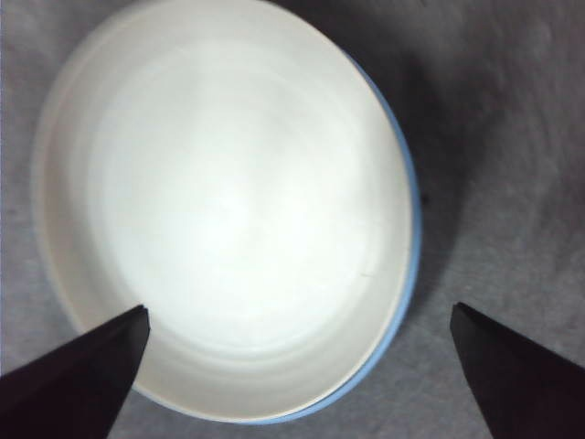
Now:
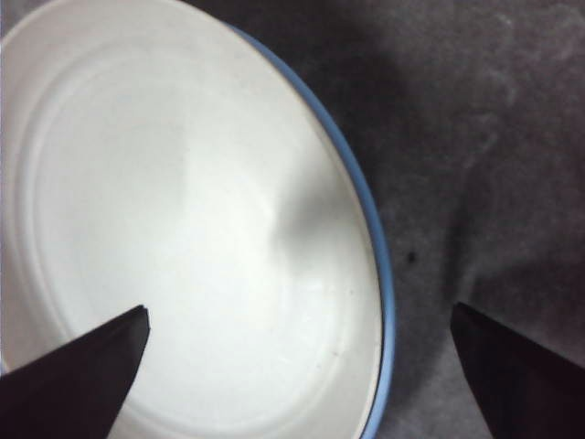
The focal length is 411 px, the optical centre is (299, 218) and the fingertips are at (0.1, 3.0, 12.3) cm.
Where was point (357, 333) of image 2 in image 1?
[385, 255]
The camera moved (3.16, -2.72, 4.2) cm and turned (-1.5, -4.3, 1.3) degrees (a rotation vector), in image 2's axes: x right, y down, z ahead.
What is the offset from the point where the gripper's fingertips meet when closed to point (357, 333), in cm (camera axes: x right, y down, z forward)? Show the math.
In image 1: (385, 255)
Lens distortion: small
Corrected for the turn = (385, 255) rotated by (1.5, 4.3, -1.3) degrees = (418, 242)
Shift in y = 242 - 333 = -91 px
Pixels from centre = 242 - 218 = 24 px
Depth = (focal length · move down - pixels from centre · move ahead) / shift = (411 · (-2.72) - 24 · 4.2) / (-91) = (-1117.92 - 100.8) / (-91) = -1218.72 / (-91) = 13.4 cm
Right of the camera = (x - centre x) · depth / focal length = (357 - 299) · 13.4 / 411 = 1.9 cm
Down from the camera = (y - centre y) · depth / focal length = (333 - 218) · 13.4 / 411 = 3.7 cm
From the fingertips = (right, down, depth) - fingertips = (1.9, 3.7, 13.4) - (0.1, 3.0, 12.3) = (1.8, 0.7, 1.1) cm
Between the fingers? maybe
